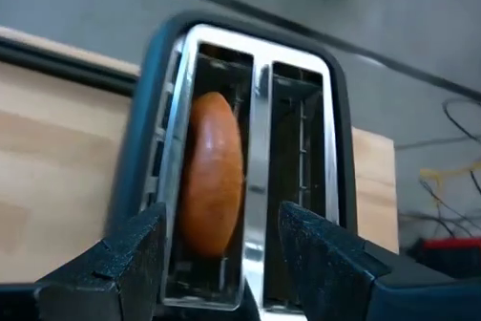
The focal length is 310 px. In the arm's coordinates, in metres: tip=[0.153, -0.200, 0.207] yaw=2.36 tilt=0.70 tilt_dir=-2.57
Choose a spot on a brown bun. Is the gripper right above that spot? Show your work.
Brown bun: pixel (212, 172)
Spot straight below the gripper: (210, 232)
Gap right in the picture ≈ 0.000 m
Gap up in the picture ≈ 0.028 m
Picture right, in the arm's axes = (cos(yaw), sin(yaw)) = (cos(2.36), sin(2.36)) = (-0.710, 0.704)
Picture up, in the arm's axes = (-sin(yaw), cos(yaw)) = (-0.704, -0.710)
Move = gap right × picture right + gap up × picture up = 0.000 × (-0.710, 0.704) + 0.028 × (-0.704, -0.710) = (-0.020, -0.020) m
New position = tip + move = (0.153, -0.200) + (-0.020, -0.020) = (0.133, -0.220) m
Length of the move = √((-0.020)² + (-0.020)²) = 0.028 m
Lined up (within 0.02 m)? 0.028 ≥ 0.02, so no
